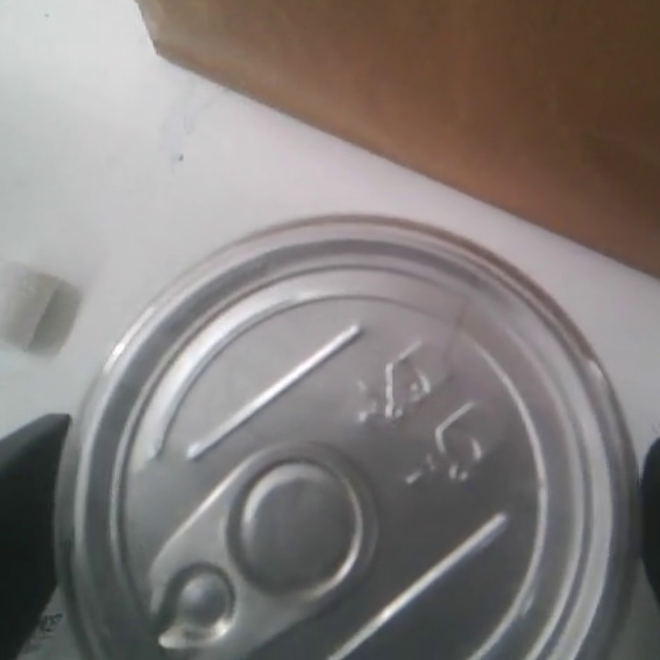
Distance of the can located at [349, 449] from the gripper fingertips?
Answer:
27 millimeters
